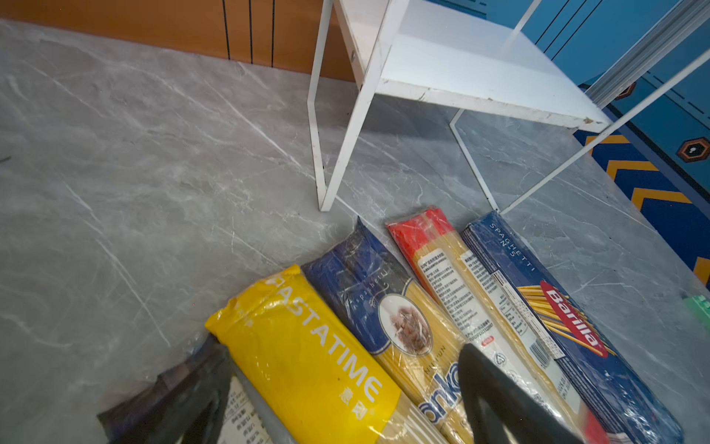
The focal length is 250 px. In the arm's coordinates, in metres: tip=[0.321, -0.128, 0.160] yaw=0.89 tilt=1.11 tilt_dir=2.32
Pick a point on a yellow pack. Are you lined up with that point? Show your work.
Yellow pack: pixel (331, 393)
Spot straight below the gripper: (298, 385)
Offset right in the picture ≈ 0.025 m
Offset up in the picture ≈ -0.005 m
Picture right, in the arm's axes = (cos(yaw), sin(yaw)) = (cos(0.89), sin(0.89)) = (0.629, 0.777)
Picture up, in the arm's axes = (-sin(yaw), cos(yaw)) = (-0.777, 0.629)
Move = offset right × picture right + offset up × picture up = 0.025 × (0.629, 0.777) + (-0.005) × (-0.777, 0.629) = (0.020, 0.016) m
Target = tip + move = (0.321, -0.128) + (0.020, 0.016) = (0.341, -0.112) m
Distance to move = √(0.020² + 0.016²) = 0.026 m
Lined up (within 0.02 m)? 0.026 ≥ 0.02, so no
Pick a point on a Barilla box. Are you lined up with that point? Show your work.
Barilla box: pixel (634, 418)
Spot straight below the gripper: (298, 385)
Offset right in the picture ≈ 0.314 m
Offset up in the picture ≈ -0.022 m
Picture right, in the arm's axes = (cos(yaw), sin(yaw)) = (cos(0.89), sin(0.89)) = (0.629, 0.777)
Picture up, in the arm's axes = (-sin(yaw), cos(yaw)) = (-0.777, 0.629)
Move = offset right × picture right + offset up × picture up = 0.314 × (0.629, 0.777) + (-0.022) × (-0.777, 0.629) = (0.215, 0.230) m
Target = tip + move = (0.321, -0.128) + (0.215, 0.230) = (0.536, 0.102) m
Distance to move = √(0.215² + 0.230²) = 0.315 m
Lined up (within 0.02 m)? 0.315 ≥ 0.02, so no
